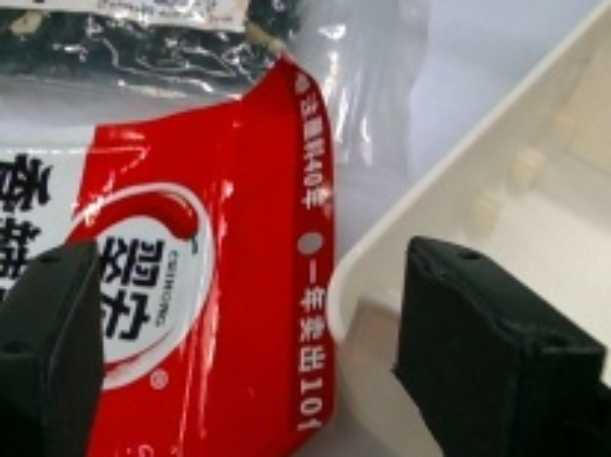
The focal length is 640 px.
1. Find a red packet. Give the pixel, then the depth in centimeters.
(231, 308), 19.2 centimeters
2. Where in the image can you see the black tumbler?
no black tumbler in view
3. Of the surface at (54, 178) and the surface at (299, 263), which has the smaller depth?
surface at (299, 263)
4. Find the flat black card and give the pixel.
not in the image
